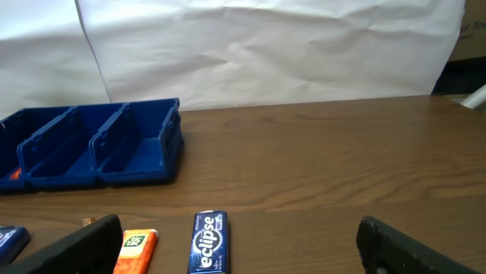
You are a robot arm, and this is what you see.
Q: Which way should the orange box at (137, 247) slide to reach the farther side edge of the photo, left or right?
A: Right.
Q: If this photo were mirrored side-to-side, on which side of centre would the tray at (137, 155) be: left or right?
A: Right.
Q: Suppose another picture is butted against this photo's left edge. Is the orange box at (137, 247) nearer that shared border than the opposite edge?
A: Yes.
